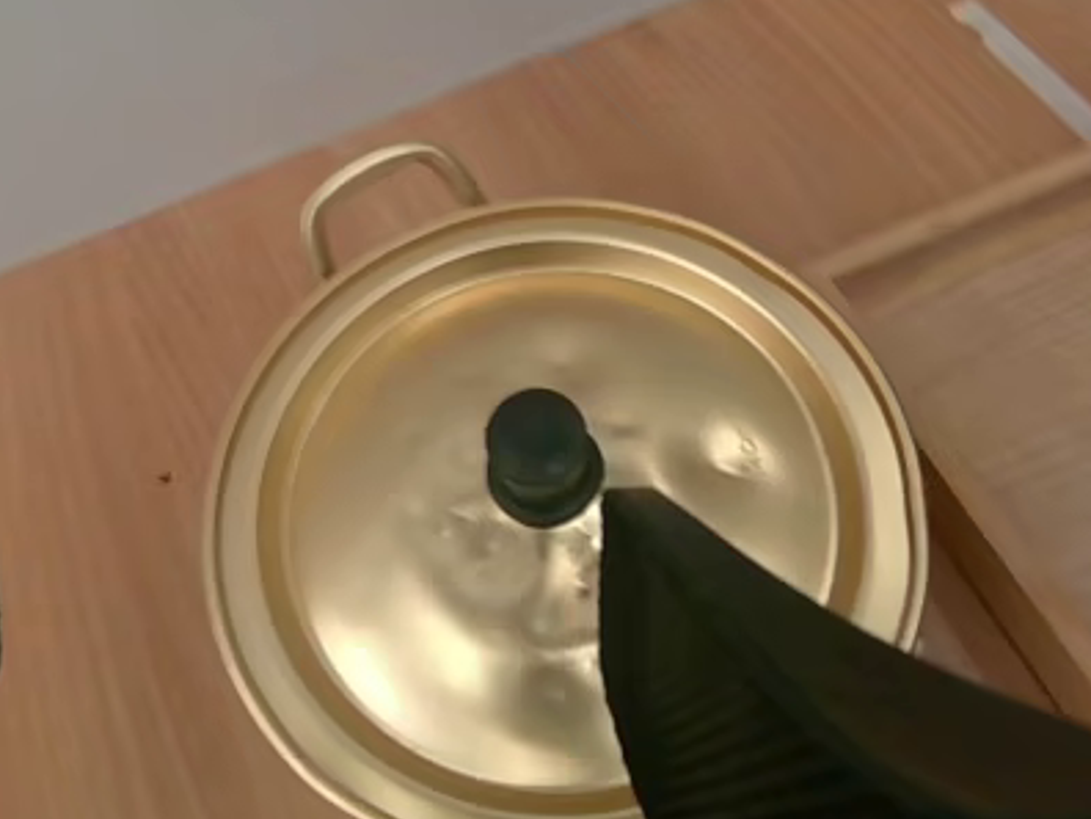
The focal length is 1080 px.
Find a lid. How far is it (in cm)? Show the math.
Pixel: (717, 415)
Endpoints: (284, 760), (810, 290)
Size in pixels = sqrt((810 - 284)^2 + (760 - 290)^2) = 705 px
Actual size ≈ 16.9 cm
Depth = focal length * actual size / size in pixels = 1080 * 16.9 / 705 = 25.9 cm
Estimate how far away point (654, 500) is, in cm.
11.2
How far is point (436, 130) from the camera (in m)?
0.428
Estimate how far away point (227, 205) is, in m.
0.427
